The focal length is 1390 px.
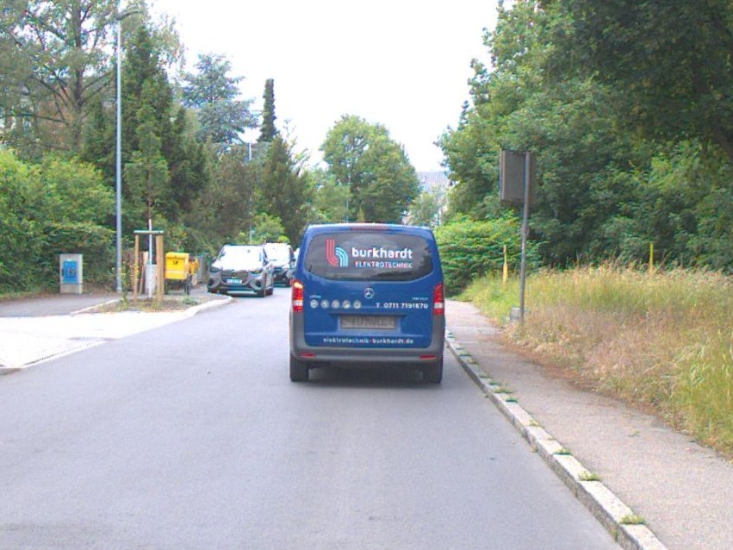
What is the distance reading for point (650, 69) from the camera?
67.6ft

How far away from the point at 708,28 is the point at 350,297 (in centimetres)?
756

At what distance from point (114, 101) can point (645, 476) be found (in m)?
39.5

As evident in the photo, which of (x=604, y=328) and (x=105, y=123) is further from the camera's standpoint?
(x=105, y=123)

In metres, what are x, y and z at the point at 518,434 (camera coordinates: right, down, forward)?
(1.31, 1.32, 12.06)

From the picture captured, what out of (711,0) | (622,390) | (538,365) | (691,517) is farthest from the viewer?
(711,0)

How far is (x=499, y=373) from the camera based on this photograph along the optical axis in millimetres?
17402

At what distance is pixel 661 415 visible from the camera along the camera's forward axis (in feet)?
43.9

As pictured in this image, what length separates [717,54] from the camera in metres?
21.3

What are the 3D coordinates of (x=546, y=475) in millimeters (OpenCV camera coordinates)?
(1287, 1363, 9929)

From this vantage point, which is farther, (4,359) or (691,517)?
(4,359)

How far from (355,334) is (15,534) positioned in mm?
8420

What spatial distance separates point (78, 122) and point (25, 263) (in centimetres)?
1140

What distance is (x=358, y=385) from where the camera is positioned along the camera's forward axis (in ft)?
53.7

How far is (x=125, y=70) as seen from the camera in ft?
163

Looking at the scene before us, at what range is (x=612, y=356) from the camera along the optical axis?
17191 mm

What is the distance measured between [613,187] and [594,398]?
1347 inches

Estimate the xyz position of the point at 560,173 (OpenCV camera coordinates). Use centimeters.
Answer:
(687, -343, 4917)

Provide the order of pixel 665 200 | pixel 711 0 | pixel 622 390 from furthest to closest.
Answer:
1. pixel 665 200
2. pixel 711 0
3. pixel 622 390

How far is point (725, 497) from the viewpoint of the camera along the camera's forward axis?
8555 millimetres

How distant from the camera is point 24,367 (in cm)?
1798

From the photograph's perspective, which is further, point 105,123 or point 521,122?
point 521,122

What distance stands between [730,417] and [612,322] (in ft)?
24.6
